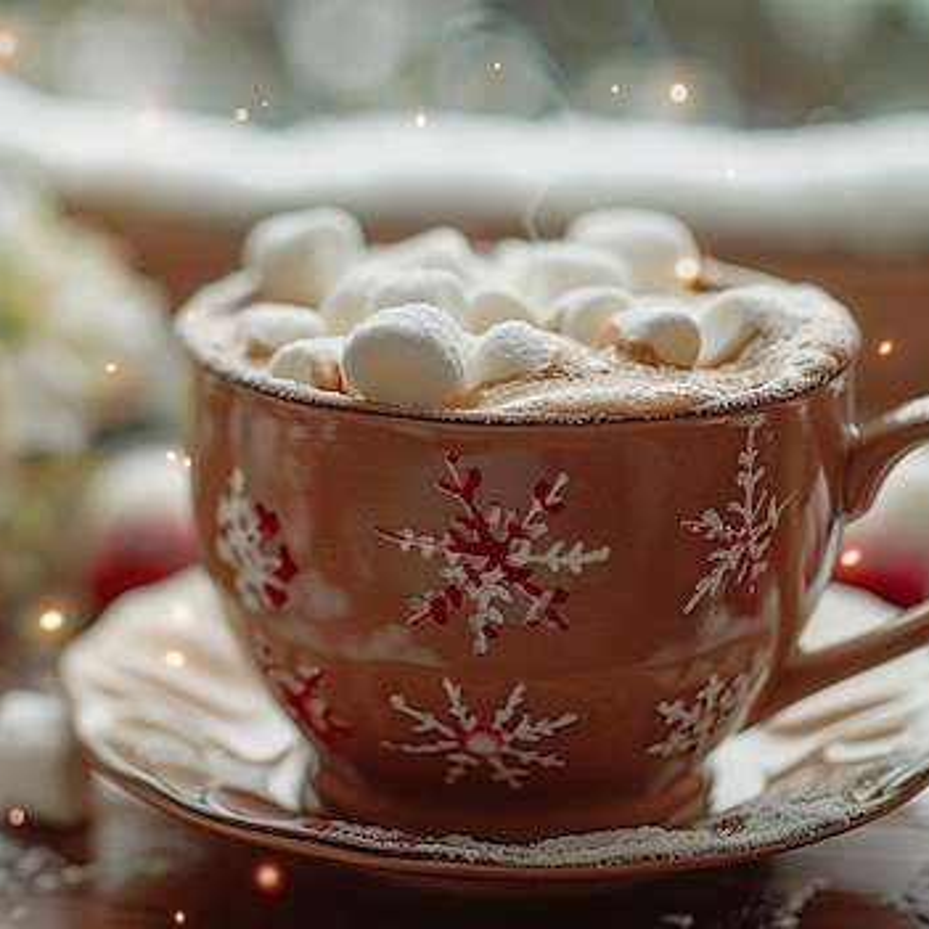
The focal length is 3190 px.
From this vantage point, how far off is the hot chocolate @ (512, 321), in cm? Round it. roughly 48 cm
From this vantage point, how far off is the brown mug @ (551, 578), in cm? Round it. roughly 46 cm
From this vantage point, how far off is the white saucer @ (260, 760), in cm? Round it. roughly 53 cm
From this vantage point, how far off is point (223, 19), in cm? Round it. roughly 71 cm
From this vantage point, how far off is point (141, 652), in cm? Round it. roughly 56 cm
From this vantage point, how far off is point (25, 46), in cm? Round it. roughly 71 cm
